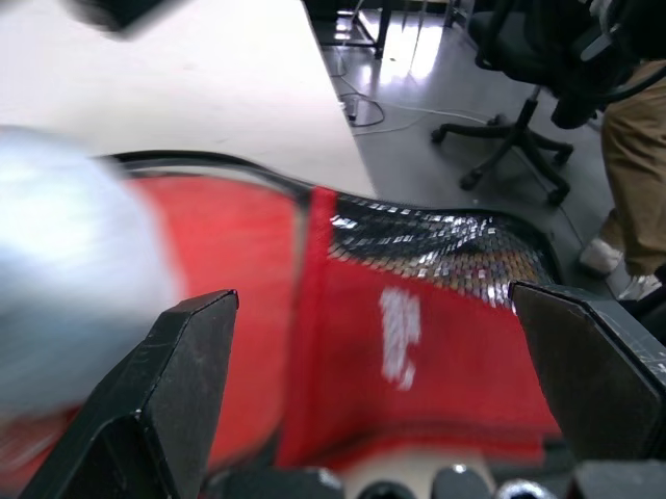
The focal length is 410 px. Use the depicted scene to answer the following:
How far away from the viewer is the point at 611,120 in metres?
0.923

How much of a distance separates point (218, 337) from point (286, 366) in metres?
0.066

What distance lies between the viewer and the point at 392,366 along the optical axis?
153 millimetres

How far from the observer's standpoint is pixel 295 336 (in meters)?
0.157

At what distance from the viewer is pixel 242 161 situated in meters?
0.213

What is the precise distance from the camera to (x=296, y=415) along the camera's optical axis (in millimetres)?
138

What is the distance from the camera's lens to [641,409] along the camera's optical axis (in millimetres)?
62

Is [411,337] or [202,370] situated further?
[411,337]

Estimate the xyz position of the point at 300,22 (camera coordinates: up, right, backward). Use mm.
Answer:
(238, -34, -422)

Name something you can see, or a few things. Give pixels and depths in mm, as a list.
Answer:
- office chair [511,134]: 1261 mm

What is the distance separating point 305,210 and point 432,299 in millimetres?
74

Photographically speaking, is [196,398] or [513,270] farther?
[513,270]

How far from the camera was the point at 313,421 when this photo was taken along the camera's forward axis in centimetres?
13.7

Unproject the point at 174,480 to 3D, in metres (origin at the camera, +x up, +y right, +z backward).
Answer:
(-0.035, -0.024, -0.062)

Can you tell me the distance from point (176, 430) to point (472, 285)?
0.141 metres

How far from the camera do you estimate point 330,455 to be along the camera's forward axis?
0.131m

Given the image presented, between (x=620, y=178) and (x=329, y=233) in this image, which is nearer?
(x=329, y=233)

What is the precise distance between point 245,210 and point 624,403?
0.545ft
